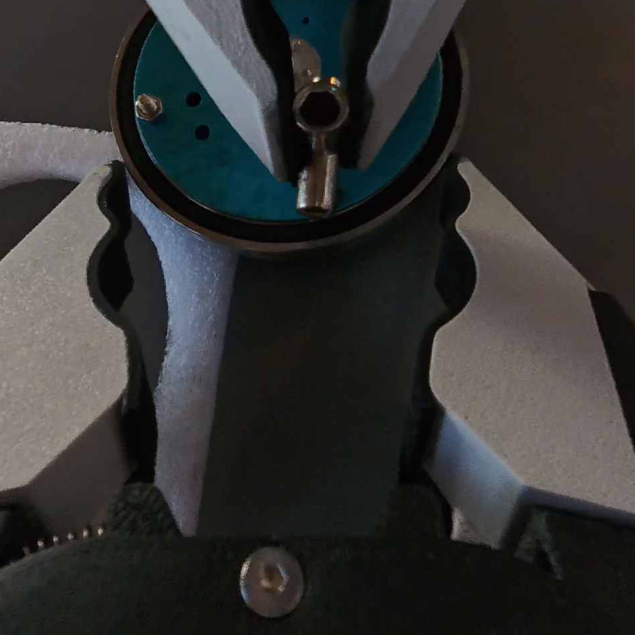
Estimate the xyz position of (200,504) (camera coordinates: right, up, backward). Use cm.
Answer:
(-3.0, -4.4, -14.5)

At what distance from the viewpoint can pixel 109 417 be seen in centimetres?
7.3

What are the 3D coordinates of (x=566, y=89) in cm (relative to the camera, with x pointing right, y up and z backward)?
(7.3, 6.8, -15.1)

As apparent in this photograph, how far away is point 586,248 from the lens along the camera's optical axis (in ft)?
0.48

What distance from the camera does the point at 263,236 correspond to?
0.13 metres

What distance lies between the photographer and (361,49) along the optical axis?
7.6 cm

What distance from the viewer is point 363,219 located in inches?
4.86

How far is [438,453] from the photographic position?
7.8 centimetres

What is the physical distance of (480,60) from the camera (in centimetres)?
15.4

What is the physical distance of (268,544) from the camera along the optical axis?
0.06 m

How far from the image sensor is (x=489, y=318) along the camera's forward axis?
87mm
